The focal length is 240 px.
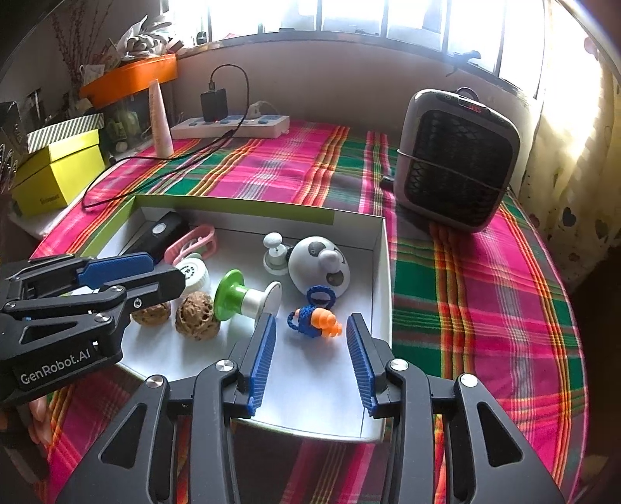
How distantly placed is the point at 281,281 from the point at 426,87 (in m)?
0.499

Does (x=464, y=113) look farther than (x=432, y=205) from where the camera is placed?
No

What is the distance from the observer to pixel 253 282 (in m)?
0.167

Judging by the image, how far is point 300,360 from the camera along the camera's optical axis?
13.2 cm

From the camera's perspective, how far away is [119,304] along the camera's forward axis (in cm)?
8.0

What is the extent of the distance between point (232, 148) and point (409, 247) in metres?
0.300

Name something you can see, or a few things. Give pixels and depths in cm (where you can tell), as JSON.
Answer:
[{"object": "earplugs", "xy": [315, 320], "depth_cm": 12.9}, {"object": "box", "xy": [382, 271]}]

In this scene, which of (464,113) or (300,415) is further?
(464,113)

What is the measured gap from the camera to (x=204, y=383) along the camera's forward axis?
6.7cm

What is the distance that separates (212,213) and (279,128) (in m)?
0.262

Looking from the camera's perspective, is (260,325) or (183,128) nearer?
(260,325)

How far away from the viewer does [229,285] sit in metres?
0.132

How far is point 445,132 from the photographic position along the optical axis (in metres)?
0.159

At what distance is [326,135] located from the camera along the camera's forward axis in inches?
15.13

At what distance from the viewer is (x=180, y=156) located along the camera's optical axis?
0.333 meters

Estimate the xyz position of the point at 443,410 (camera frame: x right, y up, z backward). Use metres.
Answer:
(0.048, -0.054, -0.063)

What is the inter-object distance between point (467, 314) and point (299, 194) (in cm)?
19.7

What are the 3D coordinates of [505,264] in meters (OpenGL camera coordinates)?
(0.208, -0.004, -0.190)
